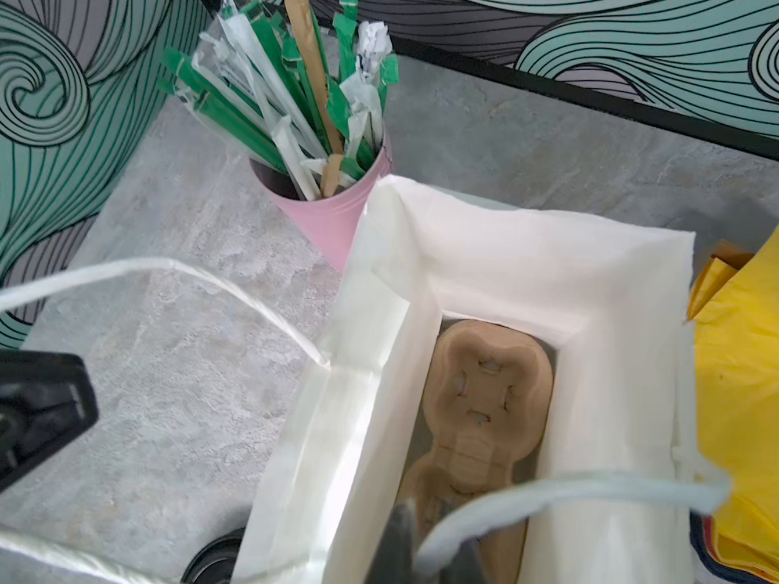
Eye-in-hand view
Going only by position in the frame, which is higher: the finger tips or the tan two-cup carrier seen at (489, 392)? In the frame, the tan two-cup carrier seen at (489, 392) appears higher than the finger tips.
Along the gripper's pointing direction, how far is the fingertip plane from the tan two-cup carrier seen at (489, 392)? About 215mm along the axis.
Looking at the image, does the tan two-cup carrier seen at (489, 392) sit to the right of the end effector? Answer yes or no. yes
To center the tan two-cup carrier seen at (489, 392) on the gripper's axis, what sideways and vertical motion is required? Move 62mm to the right and 133mm down.
